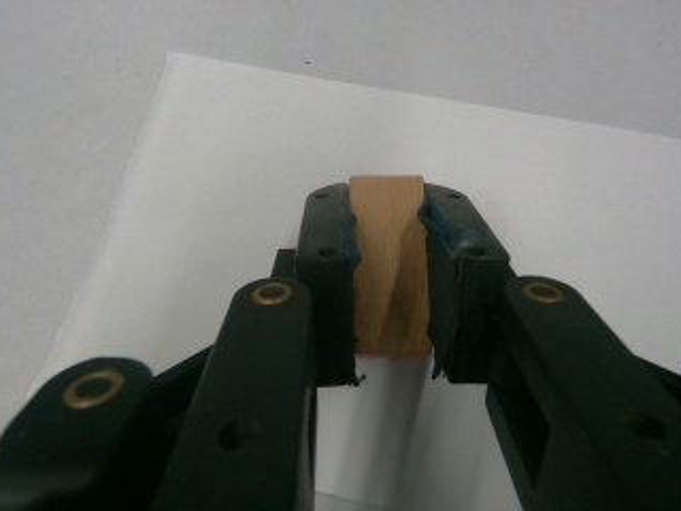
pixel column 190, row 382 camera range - 7.3 cm
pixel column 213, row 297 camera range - 11.3 cm
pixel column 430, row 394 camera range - 10.4 cm
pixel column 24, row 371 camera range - 11.3 cm
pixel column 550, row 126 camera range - 11.8 cm
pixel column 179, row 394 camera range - 7.2 cm
